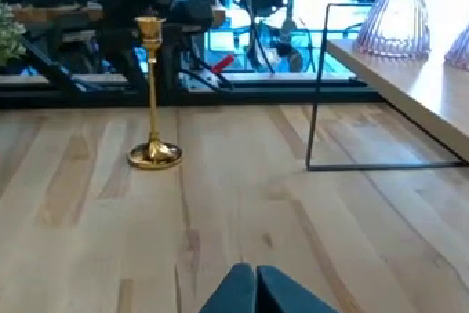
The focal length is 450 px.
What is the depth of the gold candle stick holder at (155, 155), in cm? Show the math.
Real span ≈ 16.3 cm
Edge pixels: (155, 17), (155, 168)
Span in the image = 168 - 17 = 151 px
Distance from the camera = focal length × real span / span in the image = 450 × 16.3 / 151 = 48.6 cm
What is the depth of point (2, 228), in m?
0.411
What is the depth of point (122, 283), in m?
0.352
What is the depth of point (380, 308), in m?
0.334
